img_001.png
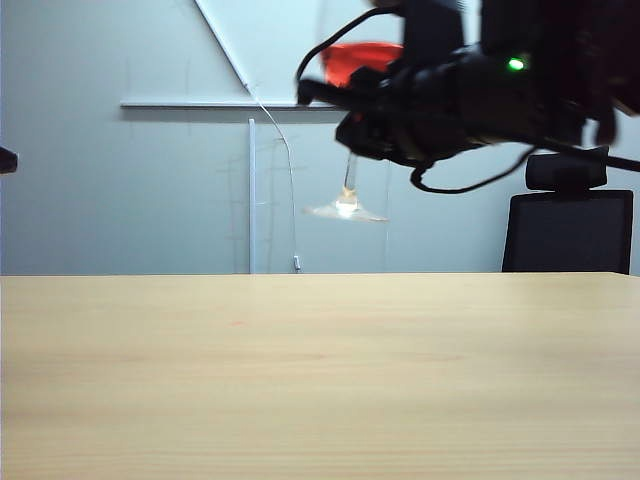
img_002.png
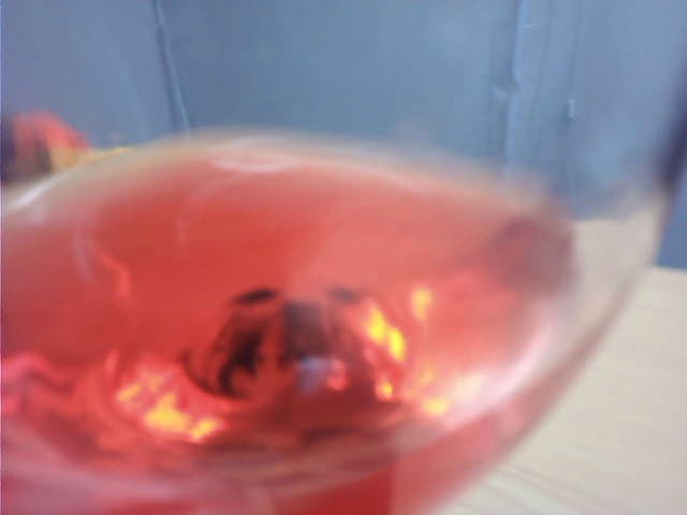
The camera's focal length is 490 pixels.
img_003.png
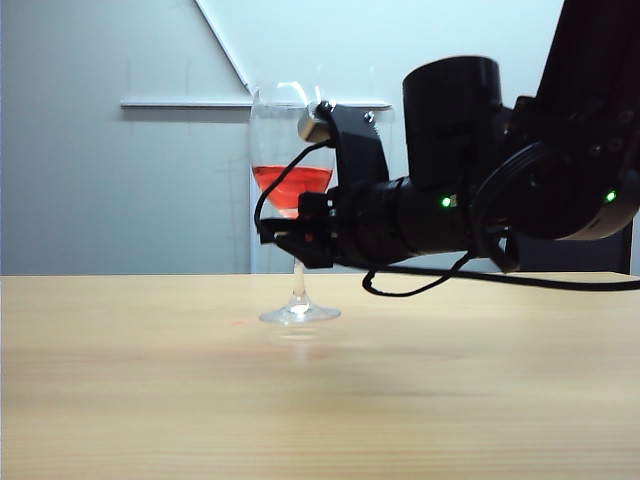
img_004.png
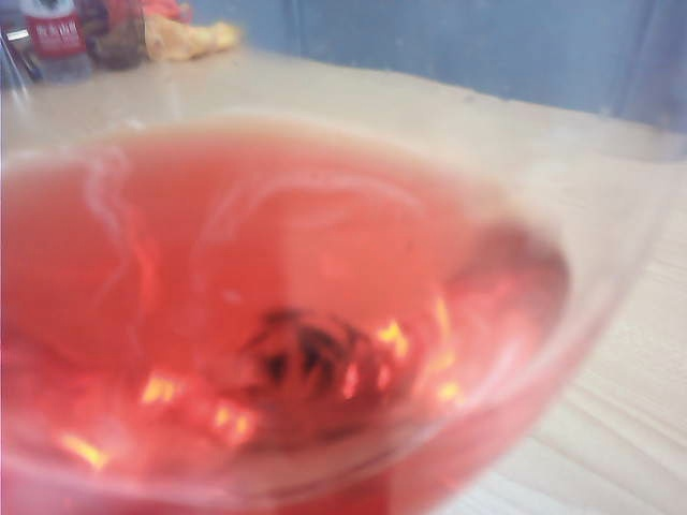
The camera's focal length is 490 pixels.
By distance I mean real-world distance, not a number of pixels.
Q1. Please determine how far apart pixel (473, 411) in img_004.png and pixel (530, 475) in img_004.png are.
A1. Looks like 1.2 in.

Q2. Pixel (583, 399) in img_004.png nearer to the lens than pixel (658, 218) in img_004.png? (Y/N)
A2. Y

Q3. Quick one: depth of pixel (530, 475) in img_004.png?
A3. Pixel (530, 475) in img_004.png sits about 7.4 in away.

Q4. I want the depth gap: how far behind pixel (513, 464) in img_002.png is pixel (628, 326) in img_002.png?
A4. Around 5.1 in, I think.

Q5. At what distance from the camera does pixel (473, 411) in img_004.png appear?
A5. Looks like 7.8 in.

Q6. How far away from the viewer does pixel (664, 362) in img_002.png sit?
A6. 15.4 in or so.

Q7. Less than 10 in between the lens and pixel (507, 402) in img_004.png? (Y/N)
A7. Y

